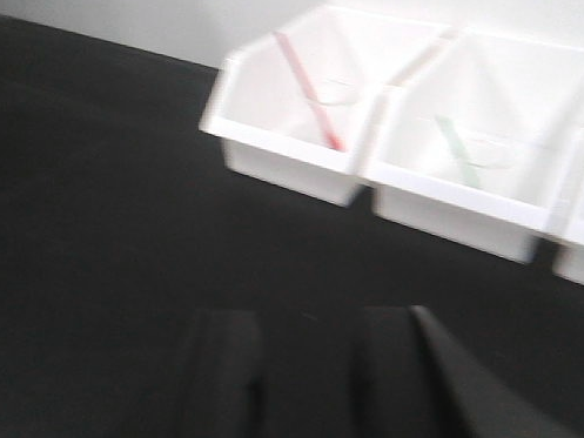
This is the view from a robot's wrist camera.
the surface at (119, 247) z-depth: 49.2cm.
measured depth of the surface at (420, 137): 53.2cm.
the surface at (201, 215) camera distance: 52.7cm.
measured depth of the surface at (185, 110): 69.5cm.
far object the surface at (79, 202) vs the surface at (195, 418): The surface at (79, 202).
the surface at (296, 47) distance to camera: 59.9cm.
